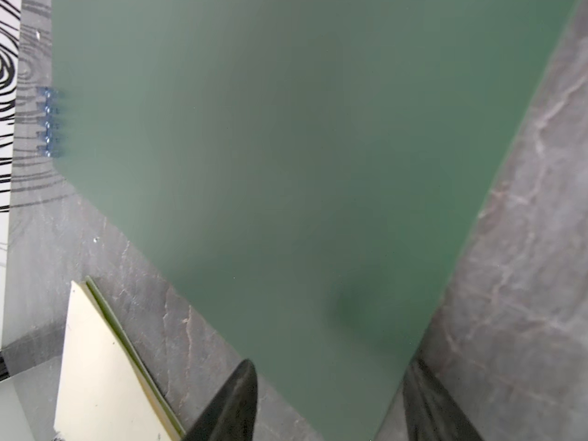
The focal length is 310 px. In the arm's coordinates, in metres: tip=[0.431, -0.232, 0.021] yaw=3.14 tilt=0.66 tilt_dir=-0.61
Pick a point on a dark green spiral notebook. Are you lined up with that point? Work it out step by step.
Dark green spiral notebook: pixel (300, 106)
Spot straight below the gripper: (356, 347)
Gap right in the image ~ -0.020 m
Gap up in the image ~ 0.077 m
Image right, in the arm's axes = (cos(yaw), sin(yaw)) = (cos(3.14), sin(3.14)) = (-1.000, 0.002)
Image up, in the arm's axes = (-sin(yaw), cos(yaw)) = (-0.002, -1.000)
Move = gap right * image right + gap up * image up = -0.020 * (-1.000, 0.002) + 0.077 * (-0.002, -1.000) = (0.020, -0.077) m
Goal = tip + move = (0.431, -0.232) + (0.020, -0.077) = (0.451, -0.309) m
Distance to move = sqrt(0.020**2 + (-0.077)**2) = 0.080 m
Lined up (within 0.02 m)? 0.080 >= 0.02, so no
